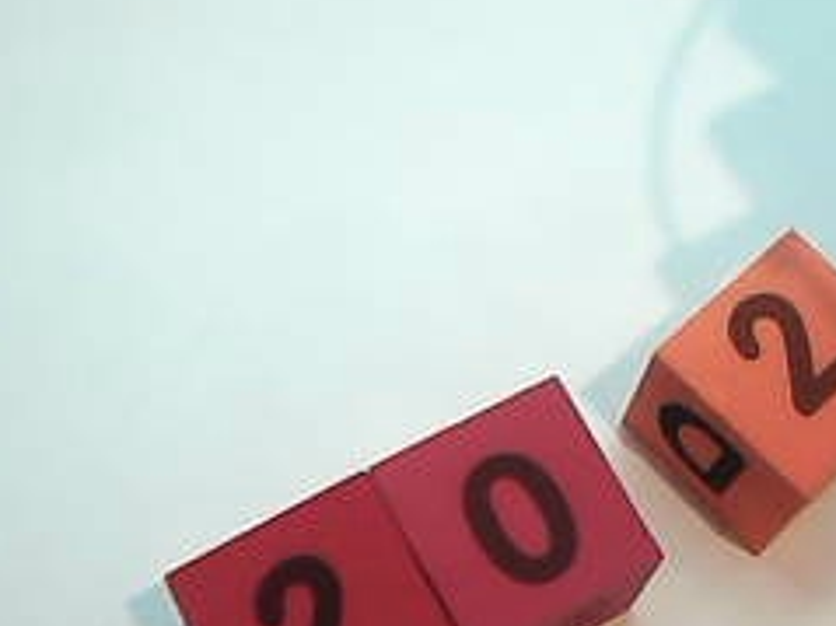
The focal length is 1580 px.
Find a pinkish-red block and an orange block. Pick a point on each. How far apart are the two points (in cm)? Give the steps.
Pinkish-red block: at (533, 543), depth ≈ 35.9 cm
Orange block: at (788, 372), depth ≈ 38.3 cm
Gap across the image ≈ 7.2 cm
Depth gap = 38.3 − 35.9 = 2.4 cm
Straight-line distance = √(gap across the image² + depth gap²) = √(7.2² + 2.4²) = 7.6 cm
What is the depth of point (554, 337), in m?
0.44
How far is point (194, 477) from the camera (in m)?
0.41
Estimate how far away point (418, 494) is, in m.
0.36
